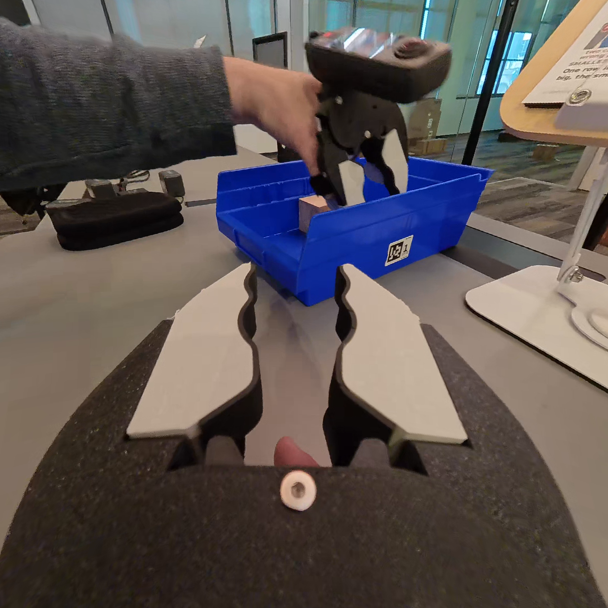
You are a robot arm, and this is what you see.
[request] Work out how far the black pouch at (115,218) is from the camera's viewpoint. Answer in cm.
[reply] approx. 42.3 cm
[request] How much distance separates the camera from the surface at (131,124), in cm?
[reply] approx. 23.4 cm
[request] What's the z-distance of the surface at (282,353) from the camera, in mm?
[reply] approx. 251 mm
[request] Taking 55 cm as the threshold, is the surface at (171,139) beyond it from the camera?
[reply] nope
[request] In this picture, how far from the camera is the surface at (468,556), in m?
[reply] approx. 0.045 m
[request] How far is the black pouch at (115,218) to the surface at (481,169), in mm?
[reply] approx. 509 mm
